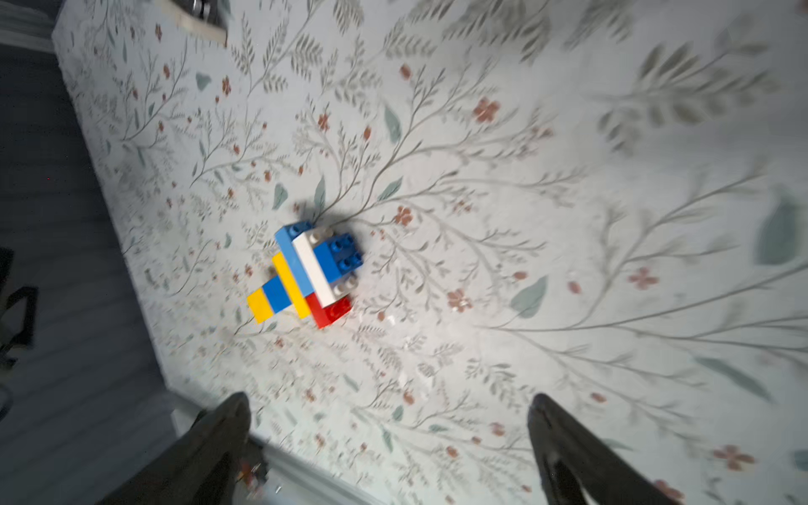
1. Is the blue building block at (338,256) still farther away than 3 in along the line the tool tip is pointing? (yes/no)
yes
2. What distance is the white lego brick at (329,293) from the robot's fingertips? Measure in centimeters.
approximately 16.1 cm
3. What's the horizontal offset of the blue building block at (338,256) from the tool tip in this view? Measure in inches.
left 1.9 in
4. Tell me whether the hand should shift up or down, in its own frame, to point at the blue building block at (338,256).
down
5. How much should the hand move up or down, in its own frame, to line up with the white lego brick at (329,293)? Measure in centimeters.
down 5.5 cm
